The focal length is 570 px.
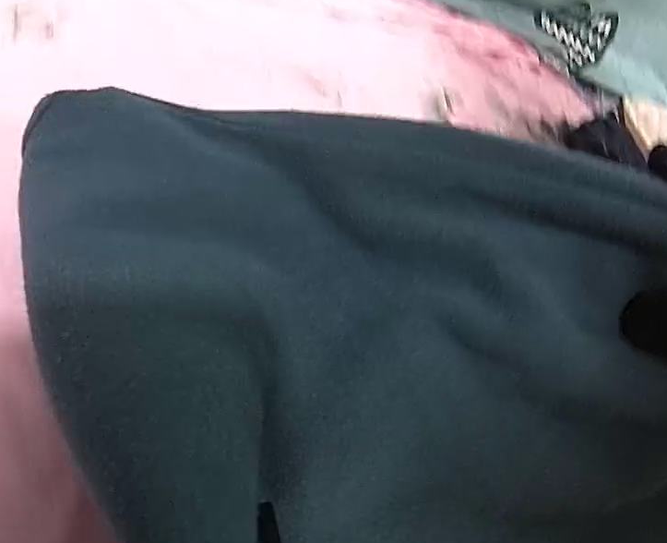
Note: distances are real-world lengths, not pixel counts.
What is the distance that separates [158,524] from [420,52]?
1.452 feet

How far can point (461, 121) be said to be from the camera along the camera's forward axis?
0.406 meters

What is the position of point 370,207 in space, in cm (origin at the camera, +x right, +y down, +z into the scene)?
(1.0, -1.7, 15.1)

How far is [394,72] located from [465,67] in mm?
114

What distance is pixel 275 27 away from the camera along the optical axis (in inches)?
14.22

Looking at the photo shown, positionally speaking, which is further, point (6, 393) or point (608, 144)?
point (608, 144)

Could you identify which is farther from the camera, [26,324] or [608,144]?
[608,144]

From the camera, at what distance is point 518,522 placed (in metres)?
0.143

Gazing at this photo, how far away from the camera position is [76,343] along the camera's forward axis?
0.325ft

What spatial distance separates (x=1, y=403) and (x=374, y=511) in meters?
0.109

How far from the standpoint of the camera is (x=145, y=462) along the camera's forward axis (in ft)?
0.297

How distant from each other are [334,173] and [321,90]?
7.93 inches

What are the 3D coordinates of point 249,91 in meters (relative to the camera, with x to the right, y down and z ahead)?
(-0.042, -0.100, 0.299)

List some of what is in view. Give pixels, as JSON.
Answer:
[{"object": "dark teal fleece pants", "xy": [372, 343]}]

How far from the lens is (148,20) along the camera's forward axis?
0.996 feet

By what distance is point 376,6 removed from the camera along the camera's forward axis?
0.455 metres

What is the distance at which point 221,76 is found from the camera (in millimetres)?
297

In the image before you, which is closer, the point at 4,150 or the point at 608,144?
the point at 4,150
